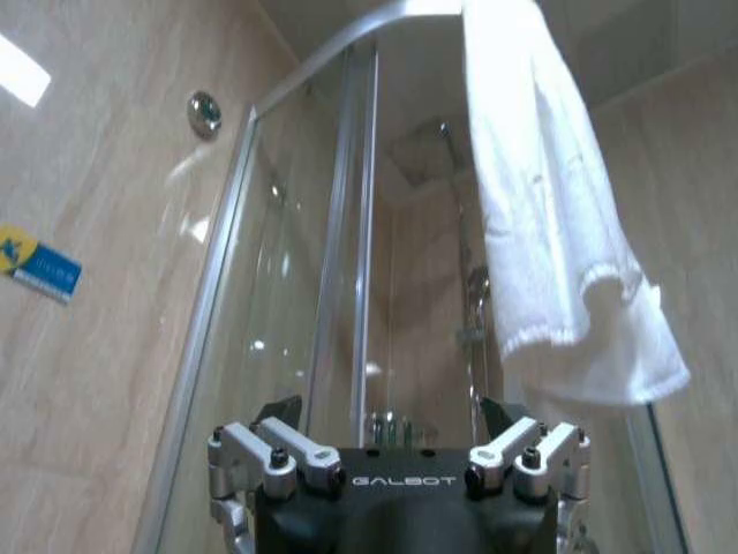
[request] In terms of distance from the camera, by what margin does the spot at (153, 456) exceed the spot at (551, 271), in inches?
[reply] 7.7 in.
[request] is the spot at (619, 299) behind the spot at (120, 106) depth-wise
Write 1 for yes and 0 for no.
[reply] 0
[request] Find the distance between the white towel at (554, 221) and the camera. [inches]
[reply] 22.5 in.
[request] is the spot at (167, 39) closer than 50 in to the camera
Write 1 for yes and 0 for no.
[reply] 1
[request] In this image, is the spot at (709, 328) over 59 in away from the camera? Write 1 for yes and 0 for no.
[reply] 0
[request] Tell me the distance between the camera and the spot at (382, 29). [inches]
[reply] 37.0 in.
